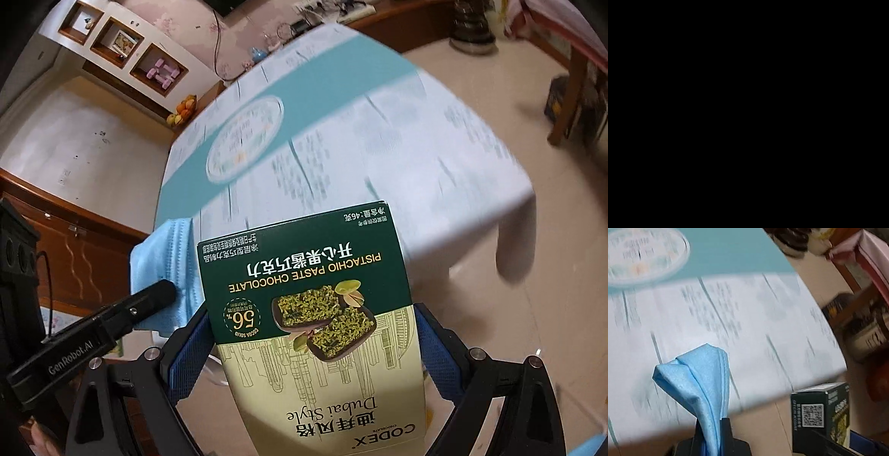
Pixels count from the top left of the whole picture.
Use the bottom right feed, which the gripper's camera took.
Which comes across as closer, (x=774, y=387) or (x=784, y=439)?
(x=774, y=387)

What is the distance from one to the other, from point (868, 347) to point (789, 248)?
43.86 inches

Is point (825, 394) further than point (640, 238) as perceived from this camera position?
No

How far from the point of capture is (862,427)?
4.009 feet

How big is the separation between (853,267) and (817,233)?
1.844 ft

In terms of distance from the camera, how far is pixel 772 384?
0.284 m

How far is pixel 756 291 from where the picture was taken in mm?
363

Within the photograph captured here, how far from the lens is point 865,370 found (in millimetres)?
1493

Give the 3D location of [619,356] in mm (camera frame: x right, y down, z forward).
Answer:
(-166, 15, 221)

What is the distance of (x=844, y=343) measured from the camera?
1521 mm

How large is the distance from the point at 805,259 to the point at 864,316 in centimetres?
93.6

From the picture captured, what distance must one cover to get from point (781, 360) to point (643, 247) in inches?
13.18

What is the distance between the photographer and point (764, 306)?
0.350 metres

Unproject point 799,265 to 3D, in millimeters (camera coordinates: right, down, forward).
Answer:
(523, -762, 1844)

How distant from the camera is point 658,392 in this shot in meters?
0.221

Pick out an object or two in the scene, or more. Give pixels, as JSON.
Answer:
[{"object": "crumpled blue face mask", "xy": [702, 380]}]

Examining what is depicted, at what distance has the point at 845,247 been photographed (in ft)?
3.139

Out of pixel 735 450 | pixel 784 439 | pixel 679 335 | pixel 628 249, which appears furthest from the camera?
pixel 784 439
